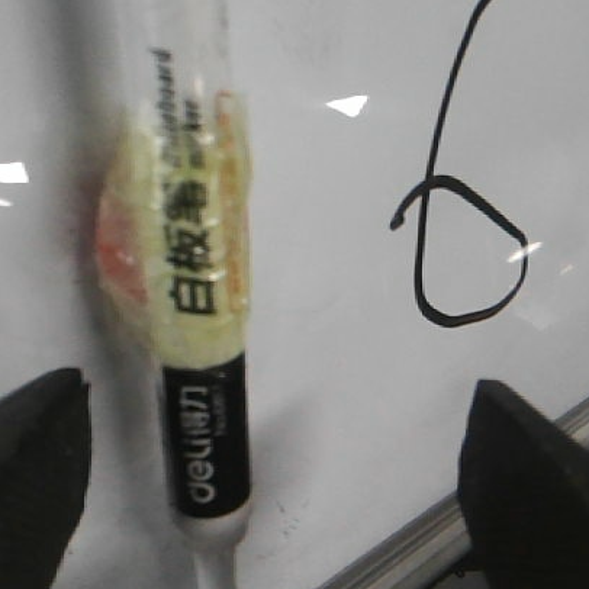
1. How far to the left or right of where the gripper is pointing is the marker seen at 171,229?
left by 1.5 cm
